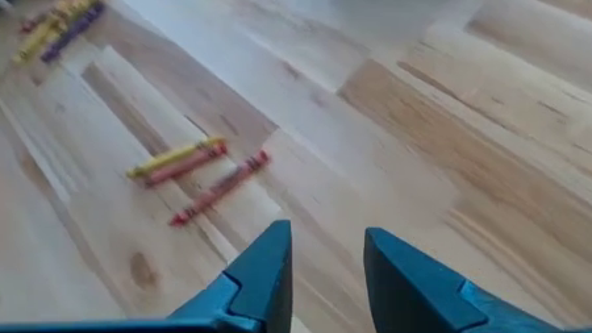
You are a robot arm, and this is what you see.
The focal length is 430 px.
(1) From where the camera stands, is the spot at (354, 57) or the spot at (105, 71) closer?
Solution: The spot at (354, 57).
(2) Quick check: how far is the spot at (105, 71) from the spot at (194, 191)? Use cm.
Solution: Approximately 18.2cm.
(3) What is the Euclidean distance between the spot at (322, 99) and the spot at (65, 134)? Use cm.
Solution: Approximately 26.3cm.
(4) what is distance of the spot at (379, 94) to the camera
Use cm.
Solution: Approximately 30.8cm.
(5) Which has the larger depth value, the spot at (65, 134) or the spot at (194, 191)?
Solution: The spot at (65, 134).
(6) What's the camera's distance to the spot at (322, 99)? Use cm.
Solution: Approximately 32.3cm.
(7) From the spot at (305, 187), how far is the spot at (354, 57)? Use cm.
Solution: Approximately 10.8cm.
